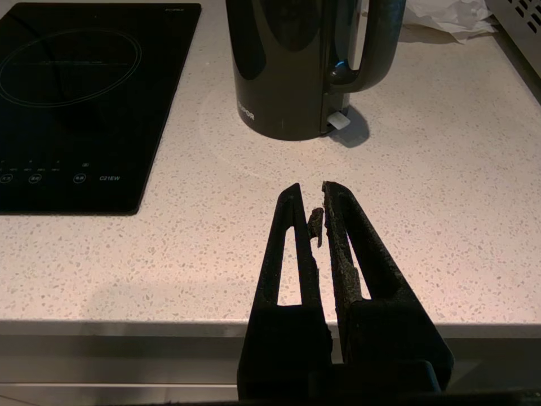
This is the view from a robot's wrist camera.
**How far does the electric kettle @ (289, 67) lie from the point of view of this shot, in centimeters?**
About 31.4 centimeters.

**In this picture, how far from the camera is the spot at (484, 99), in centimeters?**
About 40.9 centimeters.

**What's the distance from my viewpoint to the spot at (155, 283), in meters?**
About 0.292 meters.

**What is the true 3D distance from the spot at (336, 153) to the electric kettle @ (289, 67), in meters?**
About 0.098 meters.

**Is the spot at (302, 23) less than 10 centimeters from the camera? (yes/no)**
No.

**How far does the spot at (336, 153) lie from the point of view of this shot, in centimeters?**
About 36.6 centimeters.

